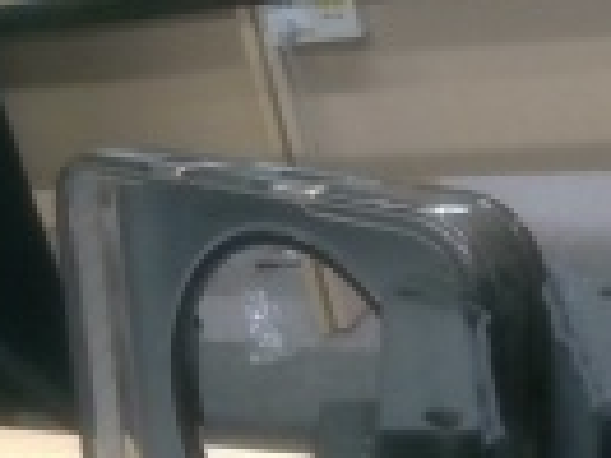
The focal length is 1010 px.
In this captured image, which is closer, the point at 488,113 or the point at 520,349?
the point at 520,349

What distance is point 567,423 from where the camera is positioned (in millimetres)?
88

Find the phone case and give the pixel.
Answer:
(298,395)

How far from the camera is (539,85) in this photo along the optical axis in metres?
1.661

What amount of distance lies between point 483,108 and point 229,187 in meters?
1.624

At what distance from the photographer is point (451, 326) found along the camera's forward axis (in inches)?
3.78

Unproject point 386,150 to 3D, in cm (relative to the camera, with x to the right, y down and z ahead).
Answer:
(15.4, -14.3, 185.4)

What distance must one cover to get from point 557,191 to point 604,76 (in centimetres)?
87.4

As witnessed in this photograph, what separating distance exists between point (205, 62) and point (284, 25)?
190mm

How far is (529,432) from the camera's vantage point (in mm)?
105

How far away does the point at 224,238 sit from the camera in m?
0.156

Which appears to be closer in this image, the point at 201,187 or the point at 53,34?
the point at 201,187

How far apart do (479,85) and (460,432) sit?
1.677 m

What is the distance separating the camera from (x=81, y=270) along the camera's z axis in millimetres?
177

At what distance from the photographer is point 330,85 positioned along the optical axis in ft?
6.009

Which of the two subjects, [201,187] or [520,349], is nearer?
[520,349]

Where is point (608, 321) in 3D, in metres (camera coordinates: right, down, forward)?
(0.029, 0.009, 0.092)

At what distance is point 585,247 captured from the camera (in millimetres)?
2155
